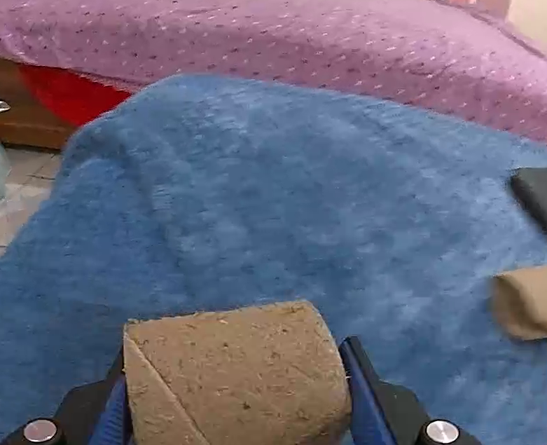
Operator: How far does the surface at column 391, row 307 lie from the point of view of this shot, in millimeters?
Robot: About 224 millimeters
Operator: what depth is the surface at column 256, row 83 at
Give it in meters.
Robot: About 0.417 meters
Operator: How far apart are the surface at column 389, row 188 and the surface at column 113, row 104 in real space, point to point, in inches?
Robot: About 36.1 inches
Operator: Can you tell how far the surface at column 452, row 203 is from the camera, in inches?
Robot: About 12.2 inches
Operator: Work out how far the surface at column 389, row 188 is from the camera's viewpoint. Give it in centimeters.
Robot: About 30.9 centimeters
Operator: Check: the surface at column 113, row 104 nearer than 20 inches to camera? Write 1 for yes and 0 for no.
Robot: 0
